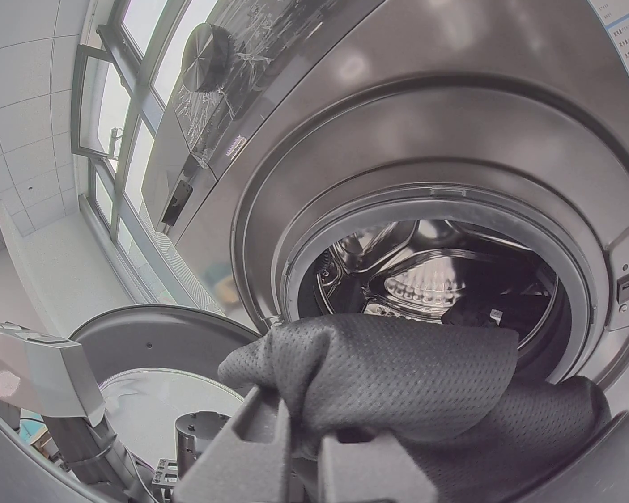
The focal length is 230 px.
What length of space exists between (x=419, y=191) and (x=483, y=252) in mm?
371

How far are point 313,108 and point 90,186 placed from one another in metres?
4.137

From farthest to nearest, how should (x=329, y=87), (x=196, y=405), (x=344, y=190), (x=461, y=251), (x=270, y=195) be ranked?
(x=461, y=251), (x=196, y=405), (x=270, y=195), (x=344, y=190), (x=329, y=87)

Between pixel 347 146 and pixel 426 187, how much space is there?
0.060 meters

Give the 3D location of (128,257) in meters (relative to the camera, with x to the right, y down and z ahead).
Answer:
(-2.798, 0.140, 2.893)

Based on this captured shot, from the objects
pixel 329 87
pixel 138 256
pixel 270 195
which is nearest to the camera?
pixel 329 87

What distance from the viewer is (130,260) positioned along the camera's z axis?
289.9cm

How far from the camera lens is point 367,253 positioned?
21.35 inches

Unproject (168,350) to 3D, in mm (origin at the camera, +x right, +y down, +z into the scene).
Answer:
(-187, 134, 259)

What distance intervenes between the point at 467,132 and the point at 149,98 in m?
1.827

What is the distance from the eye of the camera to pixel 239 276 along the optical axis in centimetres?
29.3

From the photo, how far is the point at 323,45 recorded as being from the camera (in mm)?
109

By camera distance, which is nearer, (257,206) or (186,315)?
(257,206)

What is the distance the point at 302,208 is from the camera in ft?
0.653

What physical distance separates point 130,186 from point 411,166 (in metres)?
2.665

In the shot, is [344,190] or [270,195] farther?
[270,195]

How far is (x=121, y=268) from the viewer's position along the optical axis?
280.3 cm

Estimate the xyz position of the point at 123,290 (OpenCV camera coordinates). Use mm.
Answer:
(-2854, 646, 2828)

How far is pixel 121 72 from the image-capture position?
1.011 metres

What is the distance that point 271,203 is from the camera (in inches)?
8.23

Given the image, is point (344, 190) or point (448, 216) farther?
point (344, 190)

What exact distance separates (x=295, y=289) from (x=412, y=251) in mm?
316

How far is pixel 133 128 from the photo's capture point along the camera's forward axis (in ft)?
4.496
